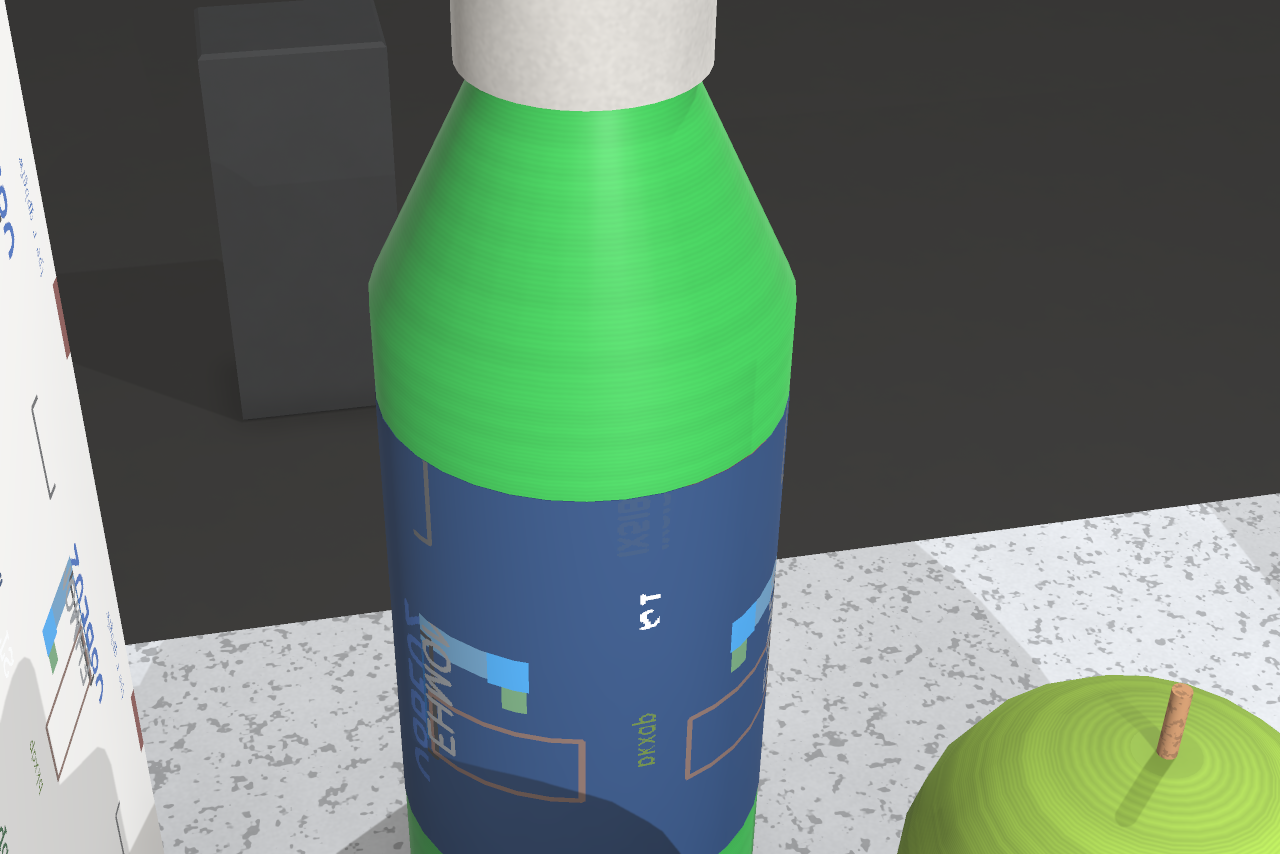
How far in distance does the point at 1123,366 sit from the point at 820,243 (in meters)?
0.395

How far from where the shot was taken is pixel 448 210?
0.210 meters

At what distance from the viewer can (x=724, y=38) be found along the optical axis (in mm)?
2653

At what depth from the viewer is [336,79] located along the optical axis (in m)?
1.660

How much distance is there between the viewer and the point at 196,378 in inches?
75.12

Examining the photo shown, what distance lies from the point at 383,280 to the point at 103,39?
255.1cm

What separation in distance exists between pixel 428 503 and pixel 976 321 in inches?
72.95

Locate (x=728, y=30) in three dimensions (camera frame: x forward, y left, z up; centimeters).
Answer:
(267.7, -12.8, 57.5)

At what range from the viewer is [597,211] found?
203 millimetres

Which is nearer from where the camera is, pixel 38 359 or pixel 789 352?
pixel 38 359

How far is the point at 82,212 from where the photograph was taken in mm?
2193

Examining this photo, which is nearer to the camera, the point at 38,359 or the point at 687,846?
the point at 38,359

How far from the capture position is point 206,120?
165.5 centimetres

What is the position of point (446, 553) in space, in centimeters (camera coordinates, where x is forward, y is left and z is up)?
(22.6, 2.4, -1.5)

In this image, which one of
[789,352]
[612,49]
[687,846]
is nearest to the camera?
[612,49]

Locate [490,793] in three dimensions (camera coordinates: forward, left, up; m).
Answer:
(0.246, 0.020, -0.049)

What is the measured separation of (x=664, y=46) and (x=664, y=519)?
0.056 metres

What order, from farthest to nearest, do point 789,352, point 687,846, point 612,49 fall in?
1. point 687,846
2. point 789,352
3. point 612,49

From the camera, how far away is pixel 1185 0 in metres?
2.805

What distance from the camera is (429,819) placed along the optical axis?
0.855 feet

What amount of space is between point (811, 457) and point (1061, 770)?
1.596 m

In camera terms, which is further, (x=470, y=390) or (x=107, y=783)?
(x=107, y=783)

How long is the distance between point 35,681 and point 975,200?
2.133 m
